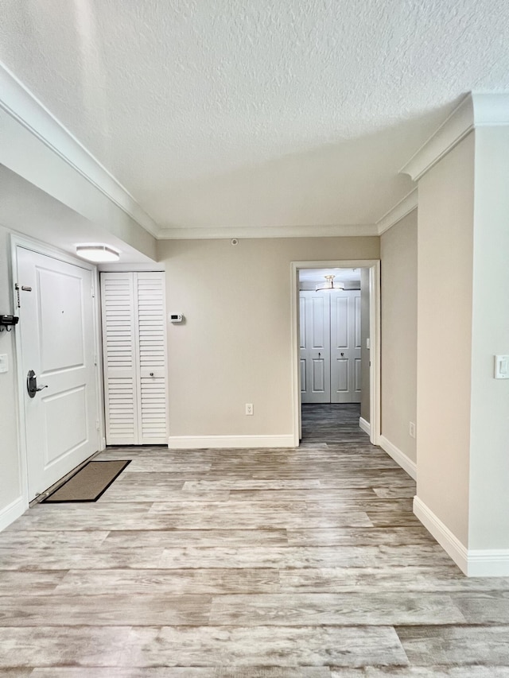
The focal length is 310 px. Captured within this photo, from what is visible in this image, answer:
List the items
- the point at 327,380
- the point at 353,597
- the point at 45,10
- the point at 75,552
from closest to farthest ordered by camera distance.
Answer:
the point at 45,10
the point at 353,597
the point at 75,552
the point at 327,380

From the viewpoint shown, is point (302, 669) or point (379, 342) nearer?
point (302, 669)

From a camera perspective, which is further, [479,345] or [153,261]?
[153,261]

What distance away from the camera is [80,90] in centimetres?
139

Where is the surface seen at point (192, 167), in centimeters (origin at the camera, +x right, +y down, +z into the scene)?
(-42, -115, 208)

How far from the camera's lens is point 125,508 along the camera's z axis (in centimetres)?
238

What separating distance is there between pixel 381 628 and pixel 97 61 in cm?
269

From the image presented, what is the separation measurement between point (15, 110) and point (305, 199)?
1.99 metres

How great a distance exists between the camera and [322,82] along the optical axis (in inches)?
54.1

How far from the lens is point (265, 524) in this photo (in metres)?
2.14

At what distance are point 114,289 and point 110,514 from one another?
2310 millimetres

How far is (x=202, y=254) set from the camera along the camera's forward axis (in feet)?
11.4

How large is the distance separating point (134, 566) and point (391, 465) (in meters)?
2.39

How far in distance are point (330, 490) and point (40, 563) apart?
203cm

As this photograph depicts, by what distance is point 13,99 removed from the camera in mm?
1374

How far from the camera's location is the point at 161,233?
342cm

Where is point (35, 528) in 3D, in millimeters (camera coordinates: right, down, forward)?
(-1516, 1309, 2152)

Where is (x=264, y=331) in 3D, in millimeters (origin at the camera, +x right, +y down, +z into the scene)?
(112, -90, 3508)

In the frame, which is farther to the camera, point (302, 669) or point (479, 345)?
point (479, 345)

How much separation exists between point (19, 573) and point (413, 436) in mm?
2957

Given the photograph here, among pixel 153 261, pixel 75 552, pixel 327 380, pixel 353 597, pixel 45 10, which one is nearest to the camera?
pixel 45 10

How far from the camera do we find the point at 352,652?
1.28 metres

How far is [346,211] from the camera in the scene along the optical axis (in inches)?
117
